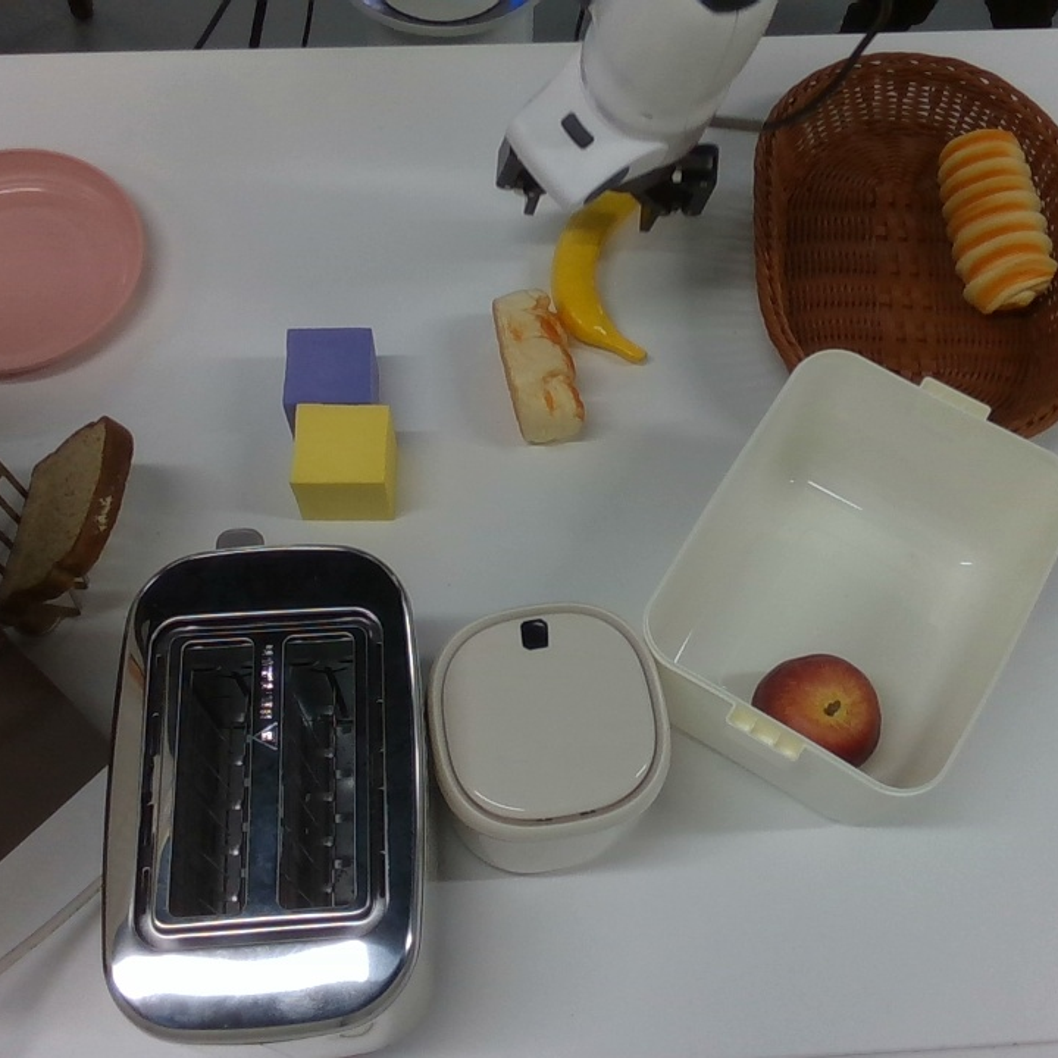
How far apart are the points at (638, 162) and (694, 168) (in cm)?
12.4
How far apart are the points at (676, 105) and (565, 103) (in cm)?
7.1
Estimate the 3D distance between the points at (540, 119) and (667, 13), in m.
0.133
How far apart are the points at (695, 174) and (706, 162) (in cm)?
1.0
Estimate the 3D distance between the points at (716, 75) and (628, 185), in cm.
15.4
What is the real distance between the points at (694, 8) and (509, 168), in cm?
26.5
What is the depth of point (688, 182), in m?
0.892
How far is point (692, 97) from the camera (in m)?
0.717
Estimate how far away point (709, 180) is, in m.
0.880
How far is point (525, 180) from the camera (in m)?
0.913
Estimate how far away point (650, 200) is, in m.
0.910
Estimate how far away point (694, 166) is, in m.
0.880
